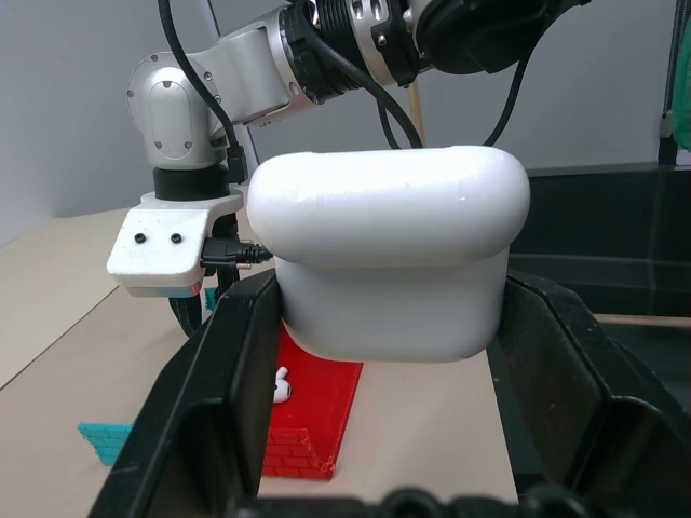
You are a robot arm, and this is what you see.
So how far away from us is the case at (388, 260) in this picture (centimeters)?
7.8
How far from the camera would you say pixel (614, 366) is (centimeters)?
6.3
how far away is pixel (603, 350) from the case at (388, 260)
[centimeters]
3.7
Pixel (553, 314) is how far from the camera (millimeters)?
75
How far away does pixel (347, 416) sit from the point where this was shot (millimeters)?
245
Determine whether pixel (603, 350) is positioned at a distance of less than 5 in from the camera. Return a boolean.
True
